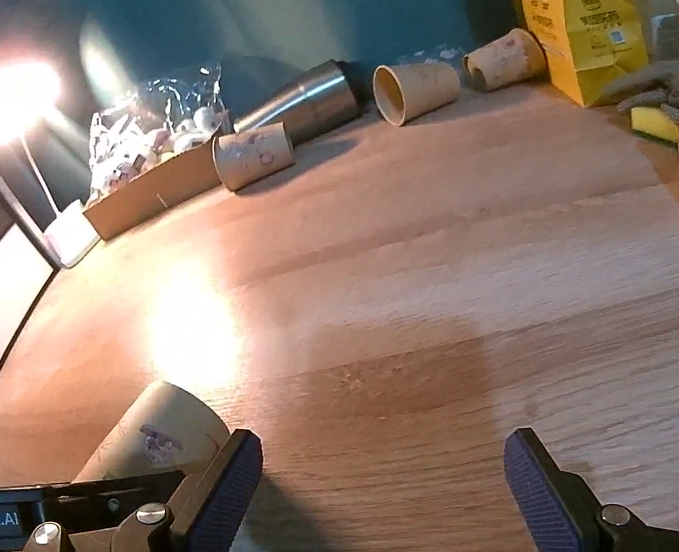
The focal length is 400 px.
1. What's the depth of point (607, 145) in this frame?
Roughly 26.8 cm.
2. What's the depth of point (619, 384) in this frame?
Roughly 13.8 cm.
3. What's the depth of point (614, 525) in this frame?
Roughly 5.6 cm.
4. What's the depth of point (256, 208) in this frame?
Roughly 40.5 cm.
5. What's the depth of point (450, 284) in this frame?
Roughly 22.3 cm.
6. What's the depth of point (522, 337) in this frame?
Roughly 17.8 cm.
